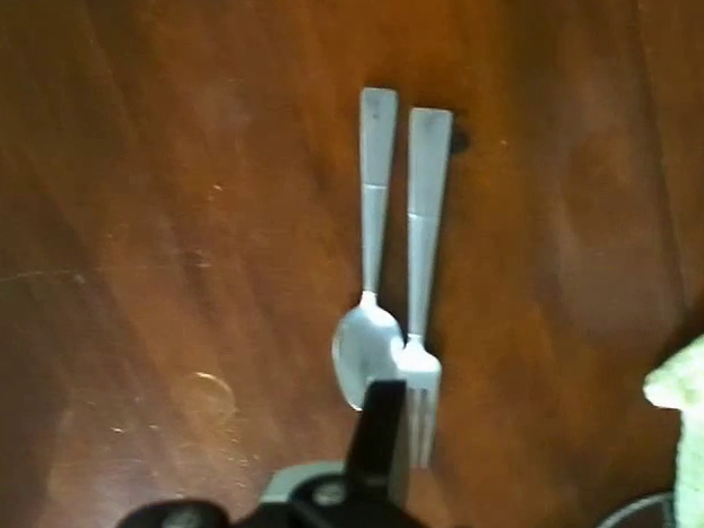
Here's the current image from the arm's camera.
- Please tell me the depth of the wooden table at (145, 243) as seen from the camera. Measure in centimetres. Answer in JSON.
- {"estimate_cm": 42.7}
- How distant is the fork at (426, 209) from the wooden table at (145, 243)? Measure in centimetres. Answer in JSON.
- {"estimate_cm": 13.9}
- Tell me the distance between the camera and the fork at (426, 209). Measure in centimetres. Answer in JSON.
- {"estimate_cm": 40.9}
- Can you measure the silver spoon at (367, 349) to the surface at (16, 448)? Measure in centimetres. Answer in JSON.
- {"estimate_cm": 19.7}
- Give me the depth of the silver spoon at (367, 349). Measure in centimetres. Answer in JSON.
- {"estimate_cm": 43.6}
